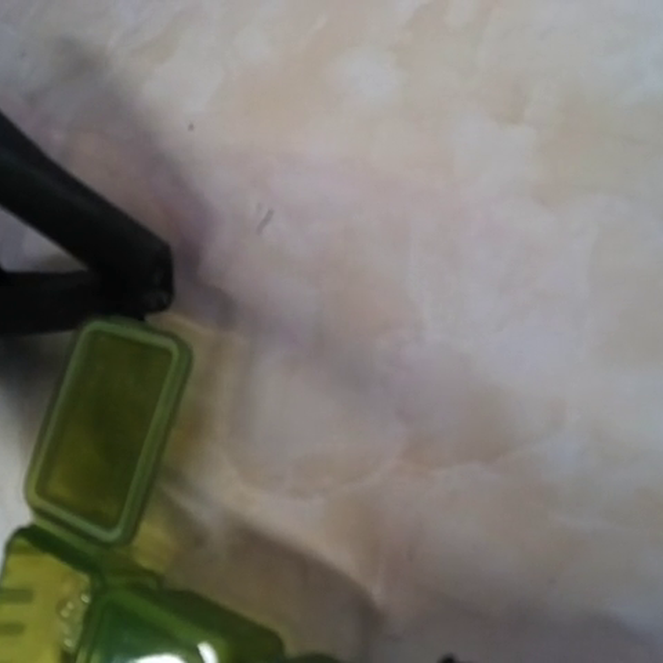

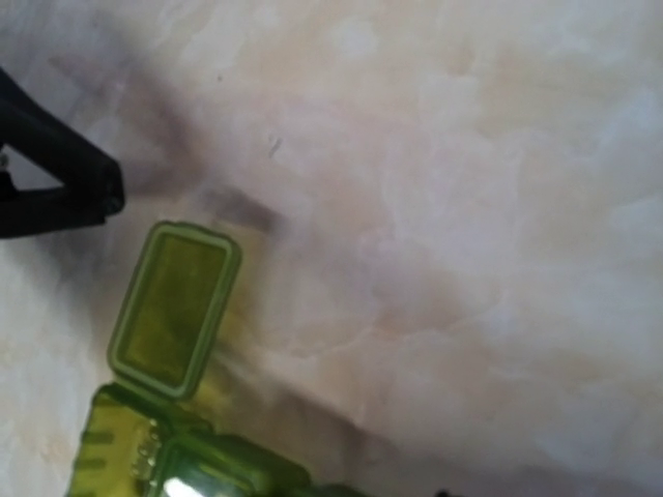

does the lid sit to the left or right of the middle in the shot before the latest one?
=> left
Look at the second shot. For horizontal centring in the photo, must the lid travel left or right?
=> right
